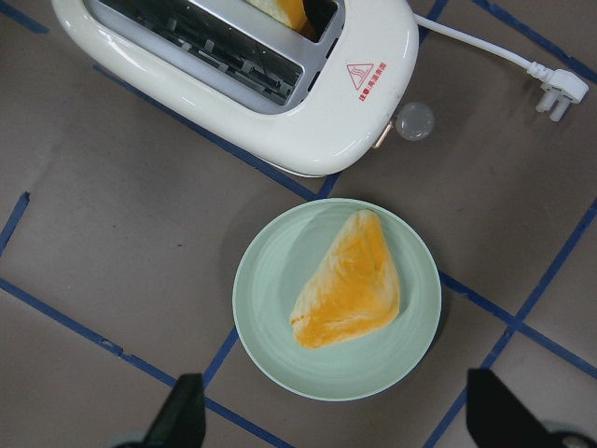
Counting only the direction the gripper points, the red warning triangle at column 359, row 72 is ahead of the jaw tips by 10.8cm.
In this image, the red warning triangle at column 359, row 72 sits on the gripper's right.
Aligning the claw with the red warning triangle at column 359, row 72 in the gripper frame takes 2.3cm right and 13.9cm up.
